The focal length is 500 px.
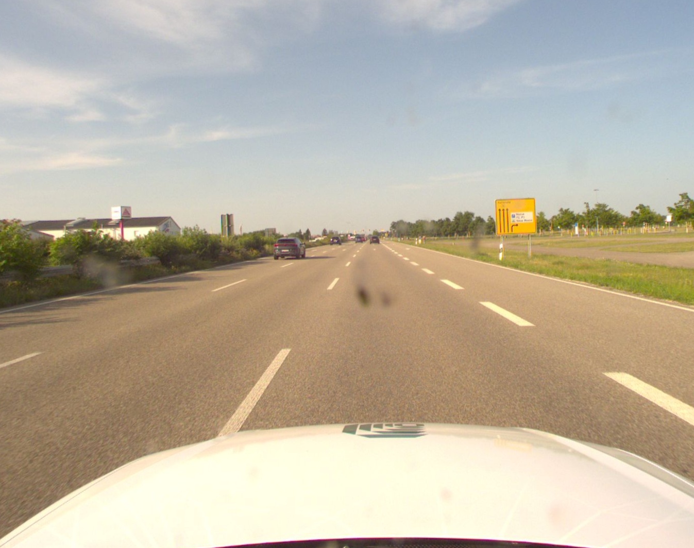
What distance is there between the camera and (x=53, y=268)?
53.5 ft

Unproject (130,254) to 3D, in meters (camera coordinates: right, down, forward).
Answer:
(-8.90, -0.87, 21.33)

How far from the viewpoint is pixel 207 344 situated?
24.9ft

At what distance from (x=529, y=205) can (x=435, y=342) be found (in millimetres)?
25558

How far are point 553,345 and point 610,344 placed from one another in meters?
0.79

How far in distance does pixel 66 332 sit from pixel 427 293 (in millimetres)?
8175

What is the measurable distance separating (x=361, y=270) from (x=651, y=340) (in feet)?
54.8

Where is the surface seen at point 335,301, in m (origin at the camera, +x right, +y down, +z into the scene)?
(-0.24, 0.63, 12.11)

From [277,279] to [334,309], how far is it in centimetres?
871

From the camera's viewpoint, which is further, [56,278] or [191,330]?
[56,278]

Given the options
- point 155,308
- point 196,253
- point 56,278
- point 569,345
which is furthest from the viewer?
point 196,253

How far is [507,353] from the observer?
652 cm

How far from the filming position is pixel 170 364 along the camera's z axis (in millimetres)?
6461

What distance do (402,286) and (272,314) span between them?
19.2 ft

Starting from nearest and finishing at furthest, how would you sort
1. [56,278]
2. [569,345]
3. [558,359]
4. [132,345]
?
[558,359] → [569,345] → [132,345] → [56,278]

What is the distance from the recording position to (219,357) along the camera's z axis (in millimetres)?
6700

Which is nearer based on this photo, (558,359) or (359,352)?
(558,359)

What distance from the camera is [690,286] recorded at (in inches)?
502

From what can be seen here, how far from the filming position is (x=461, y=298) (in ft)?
39.3

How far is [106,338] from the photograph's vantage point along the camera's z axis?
329 inches

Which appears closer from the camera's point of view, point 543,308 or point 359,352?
point 359,352

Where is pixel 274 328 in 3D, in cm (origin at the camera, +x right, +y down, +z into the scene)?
(-121, 90, 873)

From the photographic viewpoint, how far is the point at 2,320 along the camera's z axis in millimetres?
10730
